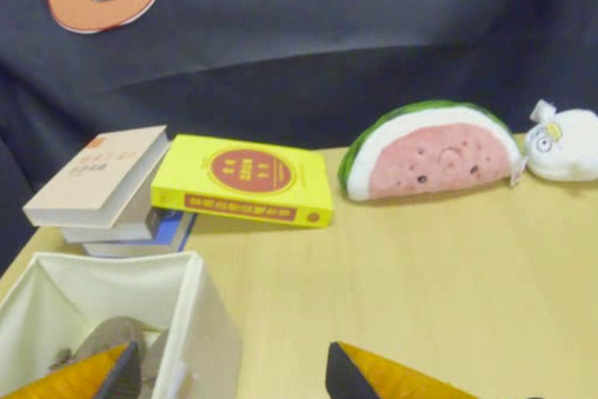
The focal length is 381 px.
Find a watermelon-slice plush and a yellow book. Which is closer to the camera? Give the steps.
Watermelon-slice plush: pixel (432, 152), depth ≈ 51.8 cm
Yellow book: pixel (244, 181), depth ≈ 58.4 cm
Depths: 51.8 < 58.4
Answer: watermelon-slice plush
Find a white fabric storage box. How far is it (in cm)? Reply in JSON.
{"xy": [199, 370], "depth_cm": 26.5}
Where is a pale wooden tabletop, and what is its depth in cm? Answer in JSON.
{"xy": [492, 286], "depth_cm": 38.8}
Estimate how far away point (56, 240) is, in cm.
65.3
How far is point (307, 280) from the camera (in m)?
0.477
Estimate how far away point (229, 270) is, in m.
0.520
